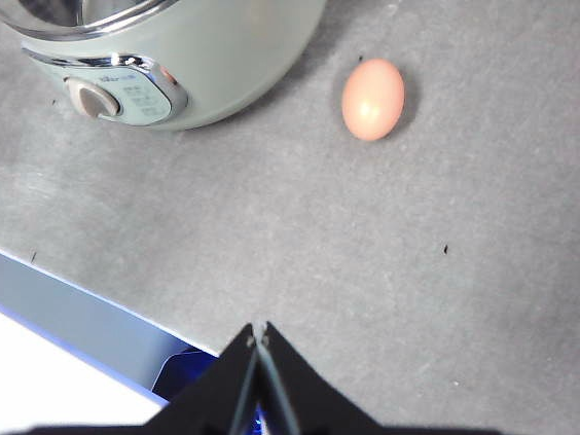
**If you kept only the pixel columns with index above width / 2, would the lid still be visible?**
no

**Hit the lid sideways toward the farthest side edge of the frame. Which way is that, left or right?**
right

